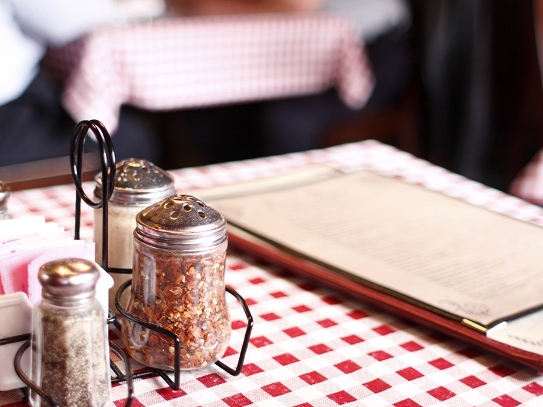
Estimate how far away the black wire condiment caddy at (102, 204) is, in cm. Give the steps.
Opposite edges: (72, 131), (179, 386)
Actual span ≈ 26.4 cm
Span in the image = √((179 - 72)² + (386 - 131)²) = 277 px
Focal length ≈ 690 px
Distance from the camera = focal length × actual span / span in the image = 690 × 26.4 / 277 = 65.8 cm
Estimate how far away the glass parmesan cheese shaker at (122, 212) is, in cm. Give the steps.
Opposite edges: (174, 179), (109, 304)
Actual span ≈ 15.0 cm
Span in the image = √((174 - 109)² + (304 - 179)²) = 141 px
Distance from the camera = focal length × actual span / span in the image = 690 × 15.0 / 141 = 73.4 cm
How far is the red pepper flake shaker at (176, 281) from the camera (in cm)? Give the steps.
Opposite edges: (183, 194), (183, 370)
Actual span ≈ 16.2 cm
Span in the image = 370 - 194 = 176 px
Distance from the camera = focal length × actual span / span in the image = 690 × 16.2 / 176 = 63.5 cm
